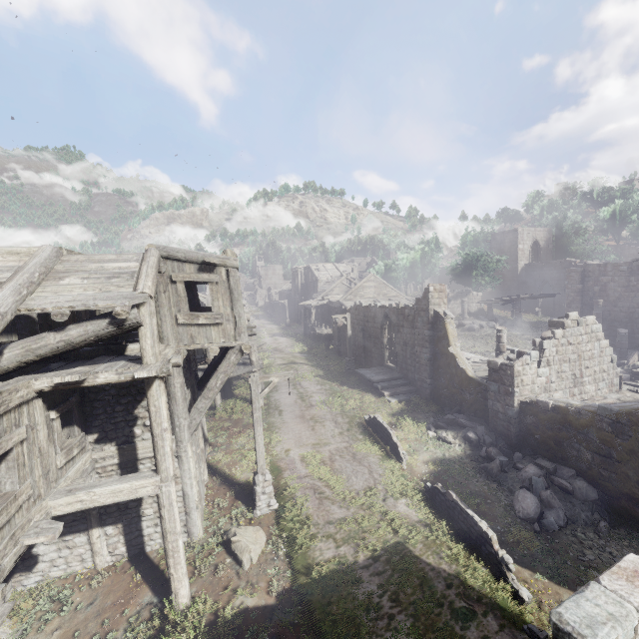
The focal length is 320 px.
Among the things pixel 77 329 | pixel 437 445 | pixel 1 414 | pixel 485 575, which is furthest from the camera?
pixel 437 445

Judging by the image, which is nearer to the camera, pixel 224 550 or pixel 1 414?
pixel 1 414

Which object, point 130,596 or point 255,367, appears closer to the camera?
point 130,596

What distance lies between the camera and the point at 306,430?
1599 centimetres

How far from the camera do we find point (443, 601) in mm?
7953

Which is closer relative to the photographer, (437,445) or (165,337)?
(165,337)

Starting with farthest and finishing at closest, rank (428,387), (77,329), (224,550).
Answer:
(428,387) > (224,550) > (77,329)

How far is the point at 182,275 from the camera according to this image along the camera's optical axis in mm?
9641

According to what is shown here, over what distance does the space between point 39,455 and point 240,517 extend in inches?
253

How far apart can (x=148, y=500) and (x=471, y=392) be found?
47.3 feet

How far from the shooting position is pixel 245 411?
18734 mm

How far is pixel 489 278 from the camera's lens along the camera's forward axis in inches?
1475

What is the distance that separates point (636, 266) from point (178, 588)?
114 feet

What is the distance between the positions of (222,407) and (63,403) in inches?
434

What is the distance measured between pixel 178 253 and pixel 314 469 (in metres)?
9.51

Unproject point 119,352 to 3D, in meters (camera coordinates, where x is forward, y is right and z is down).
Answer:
(9.26, -5.80, 0.97)

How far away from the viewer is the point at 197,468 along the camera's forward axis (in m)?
11.0

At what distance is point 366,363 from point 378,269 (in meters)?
26.4

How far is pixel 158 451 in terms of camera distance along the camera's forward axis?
7684mm

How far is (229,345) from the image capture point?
10.2 meters

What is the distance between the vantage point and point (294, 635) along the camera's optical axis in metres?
7.62

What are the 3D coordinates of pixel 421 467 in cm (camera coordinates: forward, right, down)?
(1312, 420, 609)

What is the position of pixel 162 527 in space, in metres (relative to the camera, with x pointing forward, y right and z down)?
(7.80, -3.84, 5.08)
